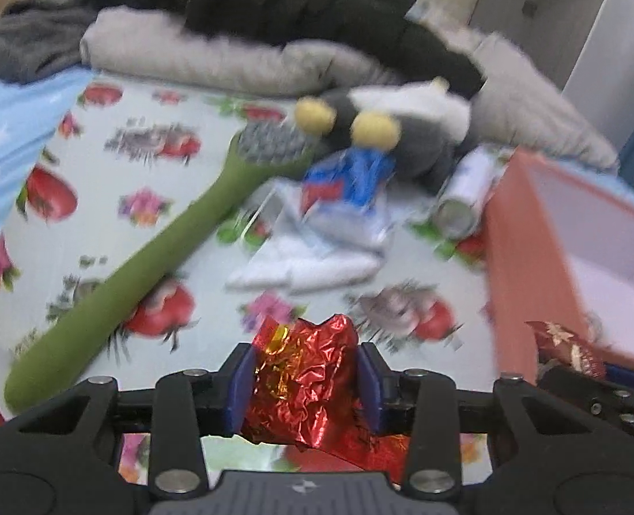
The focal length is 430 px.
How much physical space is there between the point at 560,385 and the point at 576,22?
223.3 centimetres

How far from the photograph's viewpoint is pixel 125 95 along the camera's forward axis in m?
0.56

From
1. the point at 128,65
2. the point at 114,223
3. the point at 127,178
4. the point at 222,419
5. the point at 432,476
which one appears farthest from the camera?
the point at 128,65

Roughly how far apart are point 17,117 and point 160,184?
0.27m

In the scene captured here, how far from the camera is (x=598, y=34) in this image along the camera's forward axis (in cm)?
155.0

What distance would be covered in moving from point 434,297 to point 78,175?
402mm

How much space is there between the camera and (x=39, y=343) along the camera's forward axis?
9.65 inches

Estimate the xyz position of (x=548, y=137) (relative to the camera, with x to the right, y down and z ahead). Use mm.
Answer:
(533, -273, 863)

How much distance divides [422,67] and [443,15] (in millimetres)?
772

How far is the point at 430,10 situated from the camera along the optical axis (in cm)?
120.4

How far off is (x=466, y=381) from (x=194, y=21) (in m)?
0.71

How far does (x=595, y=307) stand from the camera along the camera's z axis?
19.42 inches

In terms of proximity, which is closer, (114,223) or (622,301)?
(114,223)

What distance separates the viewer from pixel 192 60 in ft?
2.10

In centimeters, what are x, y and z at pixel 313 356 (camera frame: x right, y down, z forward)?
(-0.1, 3.5, 15.0)

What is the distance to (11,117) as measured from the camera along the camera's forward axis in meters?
0.46

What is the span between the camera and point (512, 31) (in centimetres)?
194.6

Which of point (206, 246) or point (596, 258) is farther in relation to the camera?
point (596, 258)

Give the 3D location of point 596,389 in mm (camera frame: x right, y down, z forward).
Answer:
(121, 57, 151)

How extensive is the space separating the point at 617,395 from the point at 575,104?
2254mm

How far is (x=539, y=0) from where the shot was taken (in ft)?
5.97

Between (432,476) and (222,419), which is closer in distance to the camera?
(432,476)

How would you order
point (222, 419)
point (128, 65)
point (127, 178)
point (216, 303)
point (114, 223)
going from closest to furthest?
point (222, 419), point (216, 303), point (114, 223), point (127, 178), point (128, 65)
